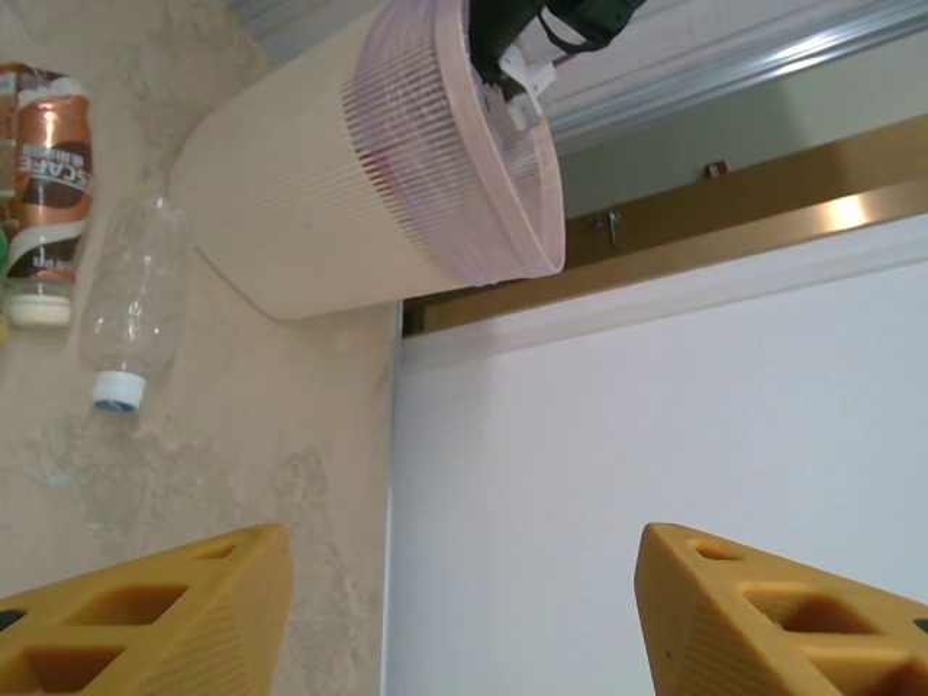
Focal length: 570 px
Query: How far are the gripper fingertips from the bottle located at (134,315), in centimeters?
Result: Something like 38.8 cm.
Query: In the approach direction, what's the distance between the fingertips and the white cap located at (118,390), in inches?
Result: About 10.0 in along the axis.
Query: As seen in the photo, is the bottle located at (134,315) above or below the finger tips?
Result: In the photo, the bottle located at (134,315) is above the finger tips.
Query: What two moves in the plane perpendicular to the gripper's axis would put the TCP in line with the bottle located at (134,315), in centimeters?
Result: The sideways and vertical offset from the gripper's axis to the bottle located at (134,315) is 23.5 cm to the left and 8.9 cm down.
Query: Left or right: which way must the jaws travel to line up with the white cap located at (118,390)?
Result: Should be left.
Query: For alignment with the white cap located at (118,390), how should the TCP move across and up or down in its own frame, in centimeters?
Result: Go 23.3 cm to the left and 12.6 cm down.
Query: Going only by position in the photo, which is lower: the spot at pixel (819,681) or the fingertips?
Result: In the photo, the spot at pixel (819,681) appears lower than the fingertips.
